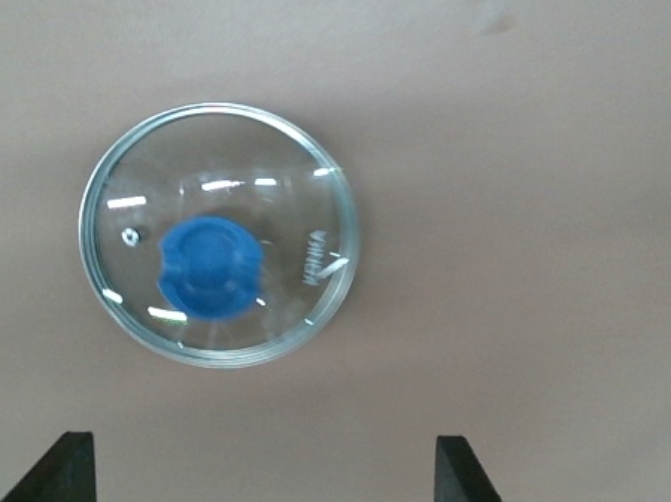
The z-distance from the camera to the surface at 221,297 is 33cm.
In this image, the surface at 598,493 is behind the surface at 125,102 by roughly 13cm.
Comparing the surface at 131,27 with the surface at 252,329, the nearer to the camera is the surface at 131,27.
